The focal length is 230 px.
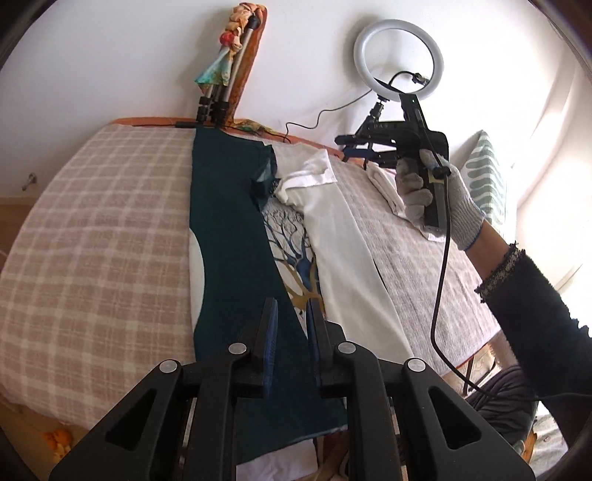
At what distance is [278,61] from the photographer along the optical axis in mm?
421

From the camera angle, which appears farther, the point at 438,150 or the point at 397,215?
the point at 397,215

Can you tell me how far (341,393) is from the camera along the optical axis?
6.3cm

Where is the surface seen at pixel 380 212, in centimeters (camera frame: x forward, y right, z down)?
(45.7, 18.9, -7.1)

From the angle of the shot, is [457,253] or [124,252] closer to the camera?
[124,252]

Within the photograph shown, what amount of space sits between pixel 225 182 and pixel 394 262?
0.999 feet

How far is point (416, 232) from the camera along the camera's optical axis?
46.6cm

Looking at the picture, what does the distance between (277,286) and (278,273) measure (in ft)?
0.058

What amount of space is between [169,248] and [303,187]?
26.0 cm

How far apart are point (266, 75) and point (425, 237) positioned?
0.554 meters

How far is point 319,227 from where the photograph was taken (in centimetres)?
33.9

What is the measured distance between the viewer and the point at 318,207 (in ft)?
1.225

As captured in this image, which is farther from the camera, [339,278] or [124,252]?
[339,278]

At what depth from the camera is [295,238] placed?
310 mm

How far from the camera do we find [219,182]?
33.0 cm

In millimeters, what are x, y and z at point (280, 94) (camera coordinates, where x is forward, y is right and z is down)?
(500, -29, -394)

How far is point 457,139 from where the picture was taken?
675mm
